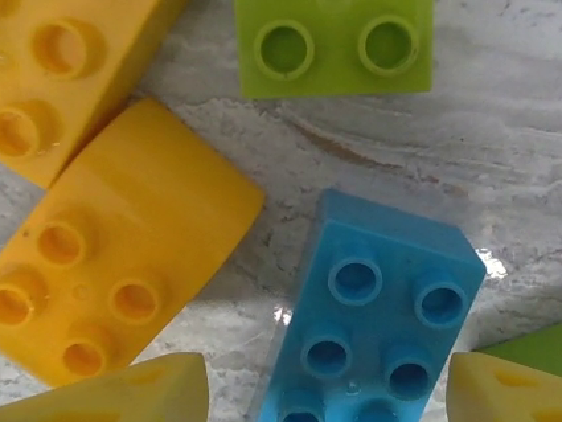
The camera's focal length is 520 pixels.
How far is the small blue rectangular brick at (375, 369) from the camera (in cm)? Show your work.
Real size ≈ 2.9 cm
Edge pixels: (283, 341), (431, 387)
Size in the image = √((431 - 283)² + (387 - 341)²) = 155 px
Depth = focal length · real size / size in the image = 520 · 2.9 / 155 = 9.7 cm
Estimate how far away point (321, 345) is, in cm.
9.9
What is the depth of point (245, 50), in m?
0.083
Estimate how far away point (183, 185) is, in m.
0.095
